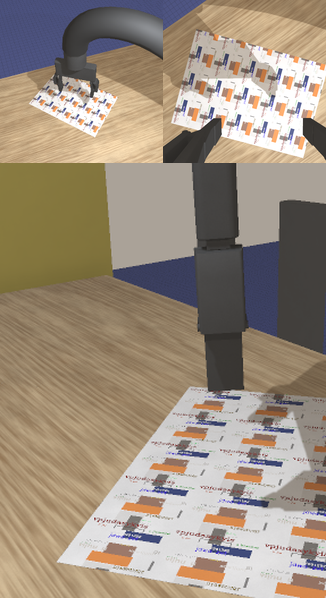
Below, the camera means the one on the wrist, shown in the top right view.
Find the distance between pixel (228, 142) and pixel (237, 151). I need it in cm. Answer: Around 2.8 centimeters, point to point.
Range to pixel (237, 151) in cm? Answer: Its depth is about 25.1 centimeters.
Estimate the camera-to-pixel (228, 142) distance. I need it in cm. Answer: Its depth is about 25.2 centimeters.
